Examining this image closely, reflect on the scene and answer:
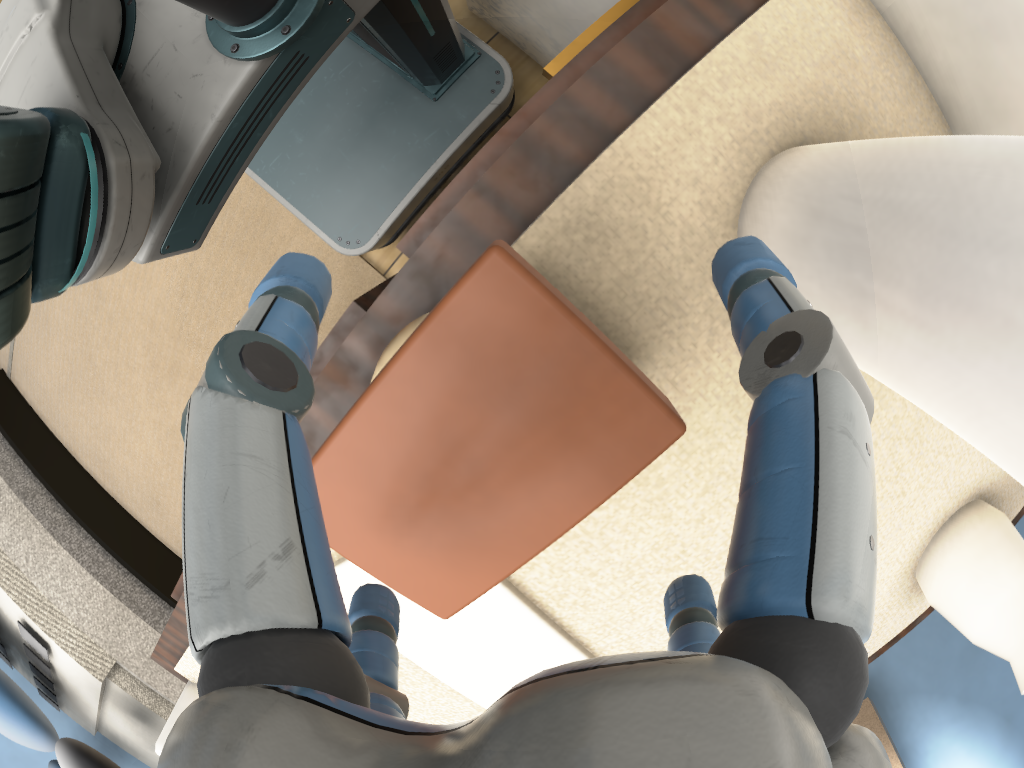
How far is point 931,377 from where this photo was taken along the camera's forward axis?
0.112m

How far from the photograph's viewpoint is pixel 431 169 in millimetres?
809

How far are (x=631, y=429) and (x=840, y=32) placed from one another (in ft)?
0.963

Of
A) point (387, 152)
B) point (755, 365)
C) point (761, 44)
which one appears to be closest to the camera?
point (755, 365)

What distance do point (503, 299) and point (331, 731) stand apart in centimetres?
16.1

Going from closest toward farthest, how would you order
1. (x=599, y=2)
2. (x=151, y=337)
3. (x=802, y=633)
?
(x=802, y=633) < (x=599, y=2) < (x=151, y=337)

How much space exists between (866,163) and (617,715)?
0.210 m

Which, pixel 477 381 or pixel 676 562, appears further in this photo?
pixel 676 562

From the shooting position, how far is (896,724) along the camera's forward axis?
1183mm

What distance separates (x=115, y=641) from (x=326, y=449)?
1.885 meters

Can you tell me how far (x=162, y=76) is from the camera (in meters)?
0.211

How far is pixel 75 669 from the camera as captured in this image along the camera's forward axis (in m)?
0.943

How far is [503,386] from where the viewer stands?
7.63 inches

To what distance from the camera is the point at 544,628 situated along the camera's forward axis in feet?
1.155

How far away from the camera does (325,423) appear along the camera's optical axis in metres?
0.310

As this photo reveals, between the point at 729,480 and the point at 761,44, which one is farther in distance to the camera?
the point at 729,480

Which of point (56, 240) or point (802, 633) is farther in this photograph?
point (56, 240)

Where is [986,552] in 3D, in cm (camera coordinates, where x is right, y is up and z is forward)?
(47.4, -16.8, 27.0)

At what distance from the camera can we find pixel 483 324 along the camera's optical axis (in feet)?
0.603

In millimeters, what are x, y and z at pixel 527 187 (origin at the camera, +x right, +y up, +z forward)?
(9, 112, 251)

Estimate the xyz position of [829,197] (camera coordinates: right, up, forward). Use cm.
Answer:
(13.5, 7.9, 15.6)

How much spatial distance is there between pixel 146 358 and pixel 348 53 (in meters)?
1.158

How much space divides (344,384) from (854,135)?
0.378 meters
